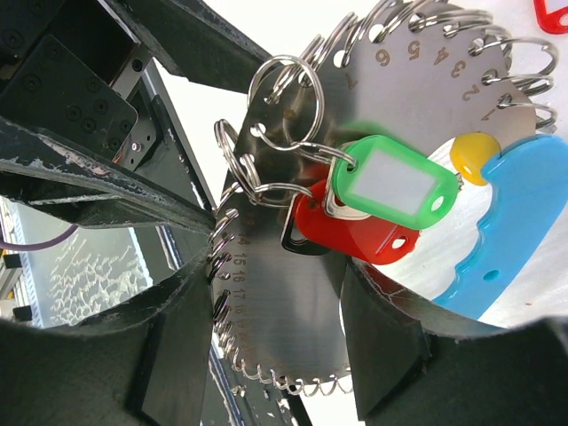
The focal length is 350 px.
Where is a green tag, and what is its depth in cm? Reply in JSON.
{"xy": [395, 185], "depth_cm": 10.5}
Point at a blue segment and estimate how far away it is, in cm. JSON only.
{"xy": [527, 177], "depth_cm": 11.1}
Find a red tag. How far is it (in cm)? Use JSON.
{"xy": [548, 19], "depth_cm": 16.5}
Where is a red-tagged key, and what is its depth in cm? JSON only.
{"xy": [374, 240], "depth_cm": 11.6}
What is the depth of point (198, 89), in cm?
33.0
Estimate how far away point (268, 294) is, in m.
0.125
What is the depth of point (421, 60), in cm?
9.5
